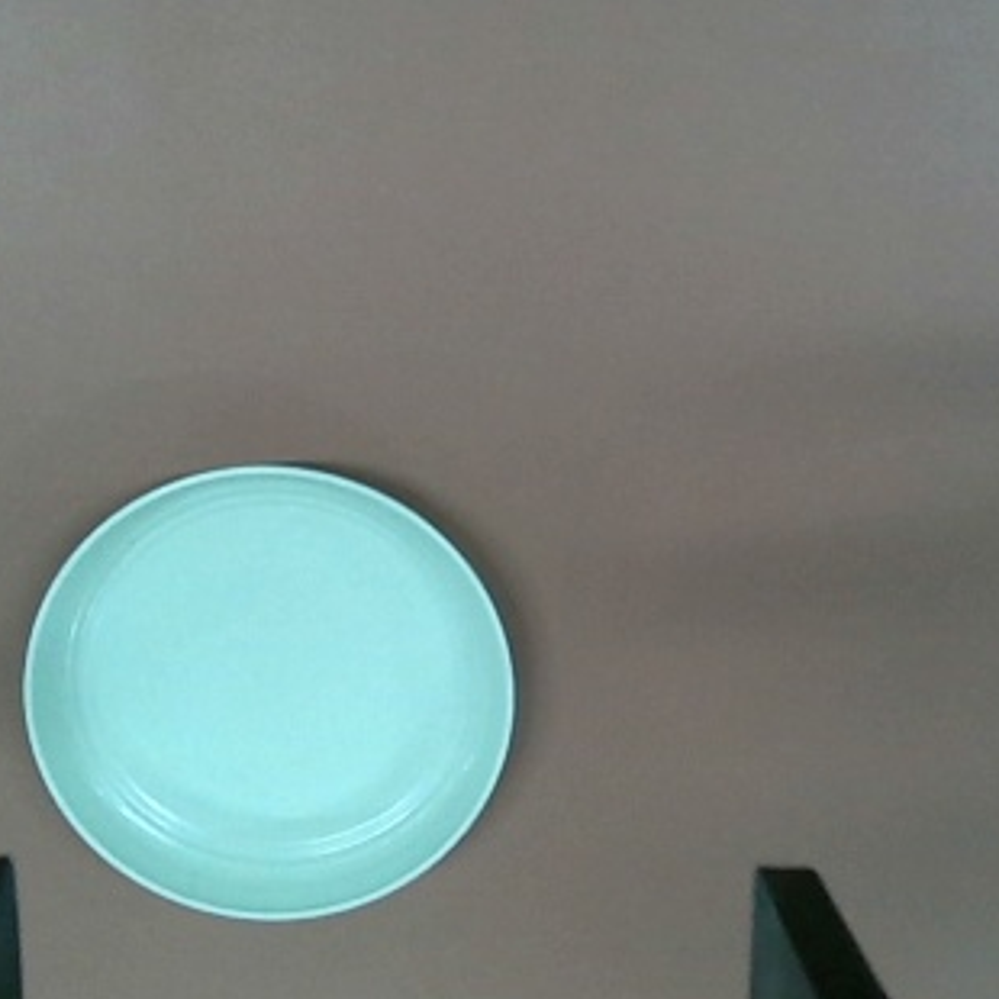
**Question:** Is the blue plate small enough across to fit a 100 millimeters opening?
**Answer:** No.

